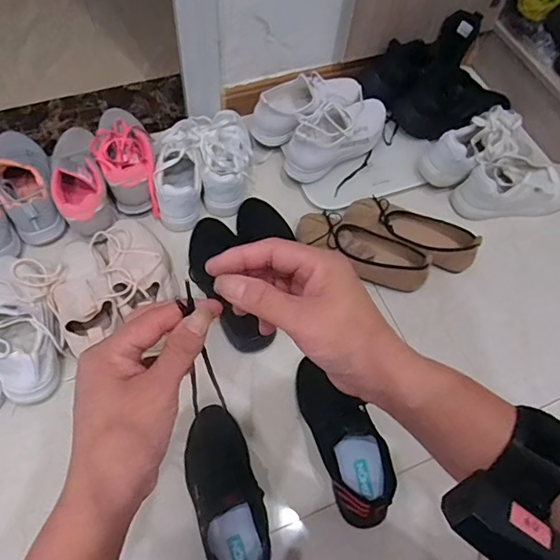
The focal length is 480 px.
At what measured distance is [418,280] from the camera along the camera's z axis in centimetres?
80.1

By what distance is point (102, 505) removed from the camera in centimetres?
24.3

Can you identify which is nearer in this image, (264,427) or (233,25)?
(264,427)

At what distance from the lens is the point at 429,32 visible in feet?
3.263

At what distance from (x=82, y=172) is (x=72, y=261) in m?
0.156

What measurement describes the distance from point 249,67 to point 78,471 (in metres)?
0.864

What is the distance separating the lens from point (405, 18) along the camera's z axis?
92.9cm

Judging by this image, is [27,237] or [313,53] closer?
[27,237]

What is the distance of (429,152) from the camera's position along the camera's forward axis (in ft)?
3.002

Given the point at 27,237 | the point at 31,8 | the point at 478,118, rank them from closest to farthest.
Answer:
the point at 27,237 → the point at 478,118 → the point at 31,8

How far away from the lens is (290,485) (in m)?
0.682

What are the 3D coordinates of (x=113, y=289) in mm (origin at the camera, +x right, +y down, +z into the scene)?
(-253, 14, 724)

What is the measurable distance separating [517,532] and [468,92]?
91.1 cm

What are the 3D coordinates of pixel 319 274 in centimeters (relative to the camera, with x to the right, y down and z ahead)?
(2.5, -0.4, 29.7)

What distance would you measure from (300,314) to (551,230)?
81.2 centimetres

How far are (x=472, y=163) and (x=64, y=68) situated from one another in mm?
908

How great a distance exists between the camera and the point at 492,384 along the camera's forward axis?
0.773 metres

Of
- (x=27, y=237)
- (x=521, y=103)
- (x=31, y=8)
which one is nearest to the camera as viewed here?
(x=27, y=237)

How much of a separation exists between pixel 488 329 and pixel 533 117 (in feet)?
1.723

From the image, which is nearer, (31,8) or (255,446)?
(255,446)

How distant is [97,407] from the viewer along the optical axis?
26.0 centimetres

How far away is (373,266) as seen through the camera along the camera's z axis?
0.801 m

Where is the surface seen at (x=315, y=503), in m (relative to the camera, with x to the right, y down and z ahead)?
(0.051, 0.316, 0.674)
